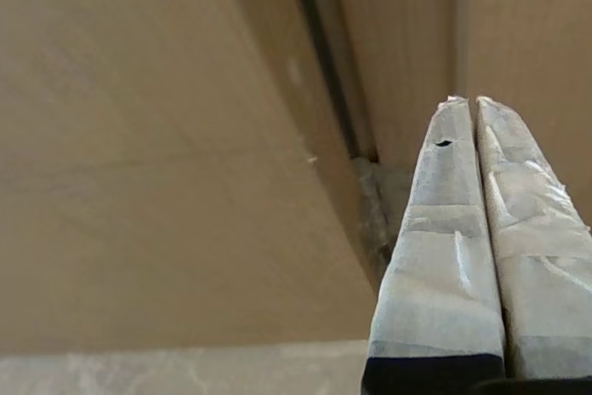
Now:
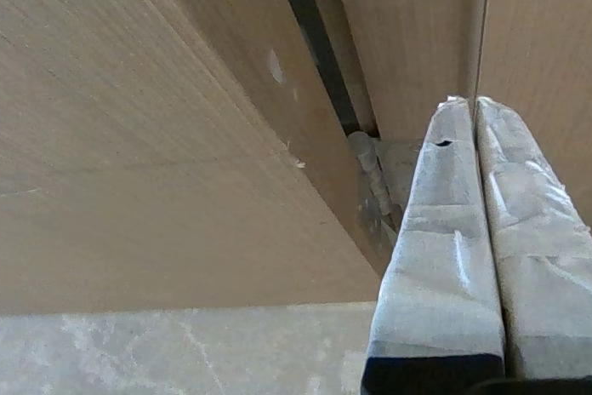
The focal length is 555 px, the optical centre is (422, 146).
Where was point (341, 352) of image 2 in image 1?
[340, 391]
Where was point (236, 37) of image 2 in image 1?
[268, 36]
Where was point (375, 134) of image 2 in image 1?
[375, 159]
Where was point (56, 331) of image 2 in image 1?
[62, 371]
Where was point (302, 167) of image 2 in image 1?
[314, 162]
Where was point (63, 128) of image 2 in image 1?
[122, 117]
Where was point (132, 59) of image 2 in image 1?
[190, 48]
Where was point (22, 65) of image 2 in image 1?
[105, 54]
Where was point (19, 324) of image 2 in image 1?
[25, 365]
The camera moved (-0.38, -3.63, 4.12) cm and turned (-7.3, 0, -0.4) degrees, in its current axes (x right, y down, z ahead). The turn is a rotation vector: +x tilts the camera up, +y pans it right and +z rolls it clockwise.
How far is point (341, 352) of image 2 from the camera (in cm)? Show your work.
Same point in image 1: (340, 391)
Lens distortion: small
Without the rotation = (340, 391) rotated by (7.3, 0, 0.4) degrees = (342, 310)
Shift in y = 310 − 352 = -42 px
Pixels from centre = 310 − 146 = 164 px
Depth = (focal length × move down − pixels from centre × move ahead) / shift = (555 × (-3.63) − 164 × 4.12) / (-42) = (-2014.65 − 675.68) / (-42) = -2690.33 / (-42) = 64.1 cm
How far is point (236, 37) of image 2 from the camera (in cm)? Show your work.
Same point in image 1: (268, 36)
Lens distortion: small
Without the rotation = (268, 36) rotated by (7.3, 0, 0.4) degrees = (264, -41)
Shift in y = -41 − 37 = -78 px
Pixels from centre = -41 − 146 = -187 px
Depth = (focal length × move down − pixels from centre × move ahead) / shift = (555 × (-3.63) − (-187) × 4.12) / (-78) = (-2014.65 − (-770.44)) / (-78) = -1244.21 / (-78) = 16.0 cm
